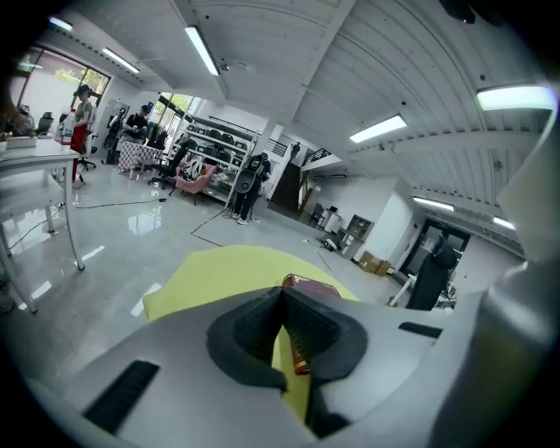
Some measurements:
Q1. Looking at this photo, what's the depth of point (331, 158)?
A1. 4.33 m

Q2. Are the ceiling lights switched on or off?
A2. Switched on

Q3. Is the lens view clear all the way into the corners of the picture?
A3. No, the corners are dark

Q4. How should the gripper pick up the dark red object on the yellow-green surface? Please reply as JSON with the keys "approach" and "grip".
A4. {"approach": "move in slowly with the jaws open and line them up on either side of the object", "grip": "close gently until it is held firmly, then lift"}

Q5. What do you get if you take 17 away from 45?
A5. 28

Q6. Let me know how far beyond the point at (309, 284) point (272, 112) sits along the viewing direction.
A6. 2.55 m

